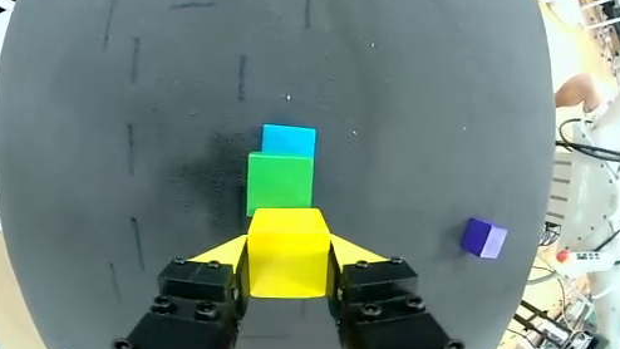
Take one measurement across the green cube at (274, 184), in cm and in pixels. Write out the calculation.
Real size ≈ 2.9 cm
Opposite edges: (249, 183), (311, 186)
Size in the image = √((311 - 249)² + (186 - 183)²) = 62 px
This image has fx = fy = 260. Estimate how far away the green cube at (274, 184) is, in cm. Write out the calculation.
Distance = focal length · real size / size in the image = 260 · 2.9 / 62 = 12.2 cm
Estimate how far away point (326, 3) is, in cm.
18.1
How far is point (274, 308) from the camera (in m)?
0.18
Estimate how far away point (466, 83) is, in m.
0.19
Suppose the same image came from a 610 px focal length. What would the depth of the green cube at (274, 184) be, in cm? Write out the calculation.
Distance = focal length · real size / size in the image = 610 · 2.9 / 62 = 28.5 cm
